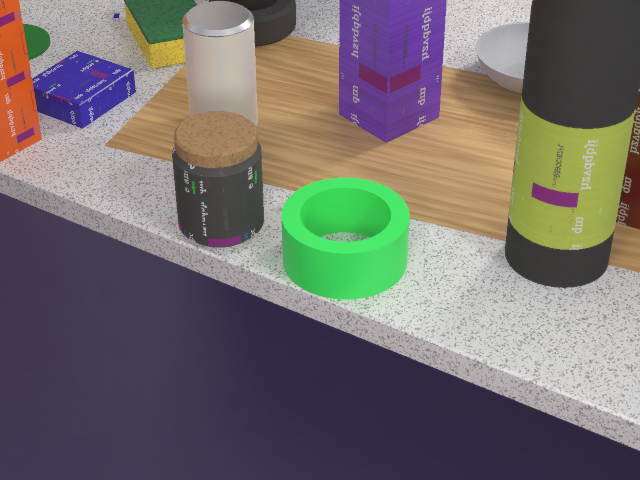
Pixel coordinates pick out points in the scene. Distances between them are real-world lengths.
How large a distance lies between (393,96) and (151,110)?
0.251m

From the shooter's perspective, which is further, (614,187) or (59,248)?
(59,248)

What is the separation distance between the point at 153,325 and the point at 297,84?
95.0 cm

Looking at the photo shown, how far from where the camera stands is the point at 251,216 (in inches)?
42.17

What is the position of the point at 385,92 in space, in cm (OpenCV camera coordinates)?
(6.2, -13.9, 117.8)

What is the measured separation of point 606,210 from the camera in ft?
3.277

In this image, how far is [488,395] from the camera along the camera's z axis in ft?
6.625

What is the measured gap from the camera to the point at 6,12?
1123 mm

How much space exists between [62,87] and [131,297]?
1.009 m

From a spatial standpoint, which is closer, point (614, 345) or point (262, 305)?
point (614, 345)

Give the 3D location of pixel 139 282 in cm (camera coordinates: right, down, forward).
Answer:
(-32.4, 7.6, 225.0)

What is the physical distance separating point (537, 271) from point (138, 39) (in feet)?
1.803

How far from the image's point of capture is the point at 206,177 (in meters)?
1.031

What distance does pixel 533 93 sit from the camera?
951 mm

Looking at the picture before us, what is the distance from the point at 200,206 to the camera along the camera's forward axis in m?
1.051

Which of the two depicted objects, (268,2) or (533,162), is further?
(268,2)

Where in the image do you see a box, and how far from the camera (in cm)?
(82, 88), 124.2 cm

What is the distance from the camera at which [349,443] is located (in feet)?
6.356
